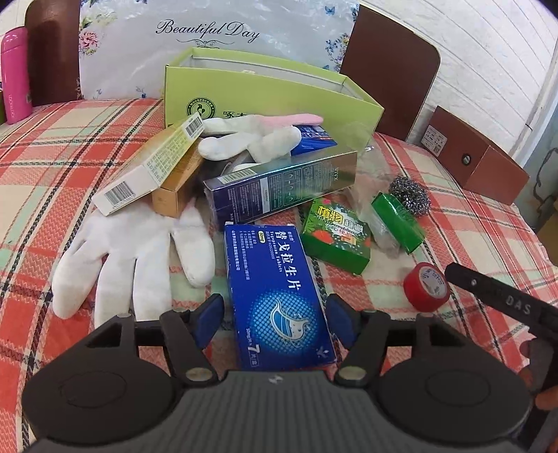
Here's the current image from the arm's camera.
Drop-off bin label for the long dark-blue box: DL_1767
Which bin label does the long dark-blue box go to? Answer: The long dark-blue box goes to the bin labelled DL_1767.
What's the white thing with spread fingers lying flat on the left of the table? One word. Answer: Glove
i need the depth for the yellow carton at (150, 171)
Use inches. Roughly is fine. Answer: 6 inches
Estimate the real-world distance between the splayed white glove at (129, 254) and the green patterned packet at (334, 240). Use inches. Roughly is fine. Answer: 6 inches
The long dark-blue box at (279, 188) — depth, in inches? Roughly is fine. Answer: 8 inches
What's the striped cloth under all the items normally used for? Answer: Covering a table or other surface
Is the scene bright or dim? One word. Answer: Bright
